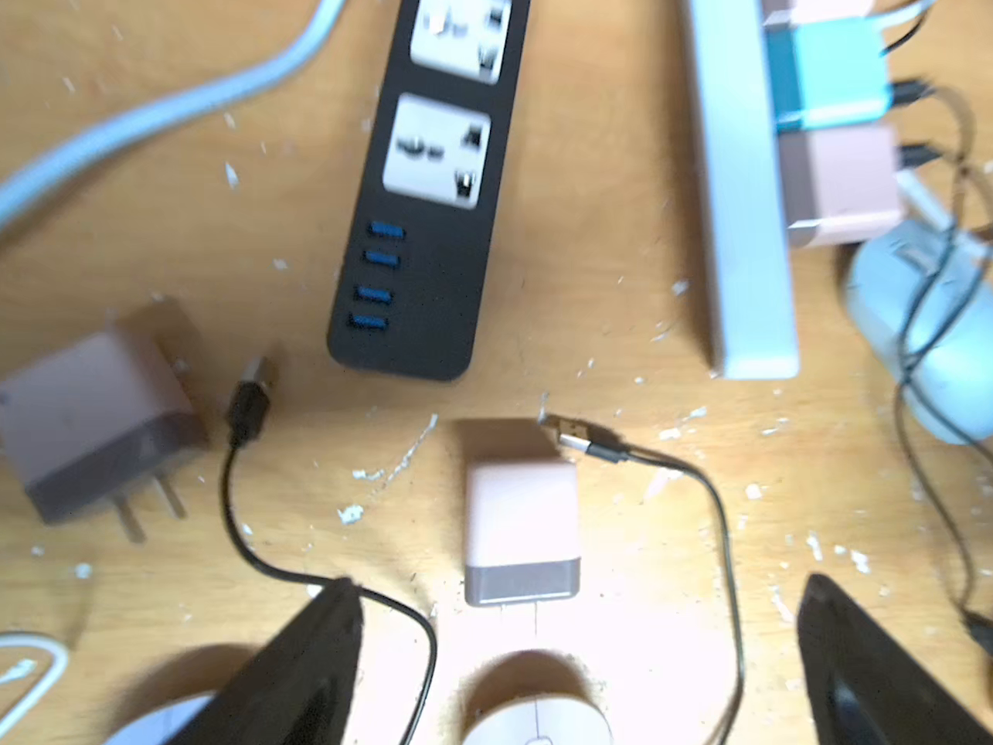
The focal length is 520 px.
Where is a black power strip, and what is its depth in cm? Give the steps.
Position in the image: (403, 321)
Edge pixels: (367, 155), (500, 178)
Apparent span = √((500 - 367)² + (178 - 155)²) = 135 px
Real span ≈ 4.7 cm
Distance from the camera = focal length × real span / apparent span = 520 × 4.7 / 135 = 18.1 cm
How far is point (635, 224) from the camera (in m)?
0.237
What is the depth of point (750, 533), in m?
0.229
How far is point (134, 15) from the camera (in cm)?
20.0
